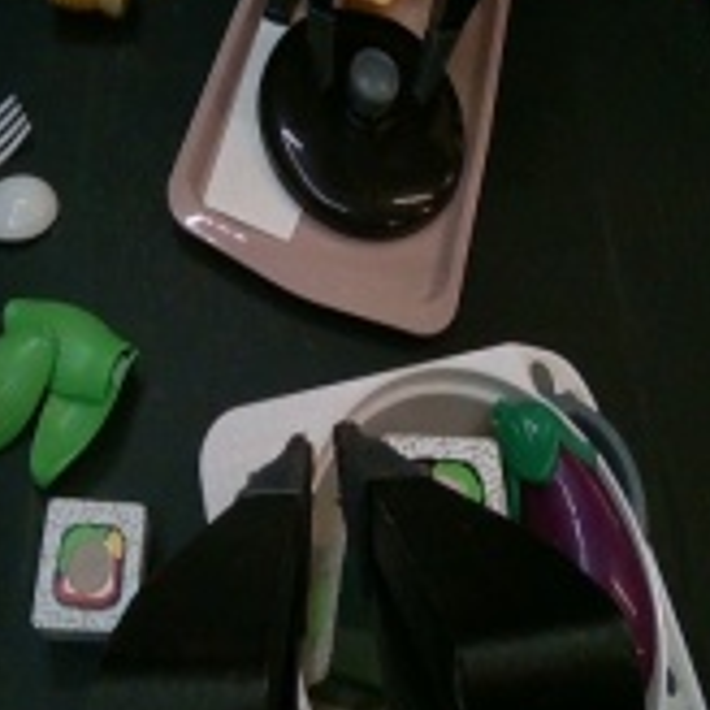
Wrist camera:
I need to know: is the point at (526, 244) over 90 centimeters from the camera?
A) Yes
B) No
B) No

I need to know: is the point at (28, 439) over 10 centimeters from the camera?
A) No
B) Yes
B) Yes

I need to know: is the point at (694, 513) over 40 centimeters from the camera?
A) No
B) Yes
A) No

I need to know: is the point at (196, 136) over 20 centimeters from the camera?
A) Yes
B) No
A) Yes

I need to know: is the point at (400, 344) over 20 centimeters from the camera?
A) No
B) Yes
B) Yes

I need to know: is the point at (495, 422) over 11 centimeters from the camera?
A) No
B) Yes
B) Yes

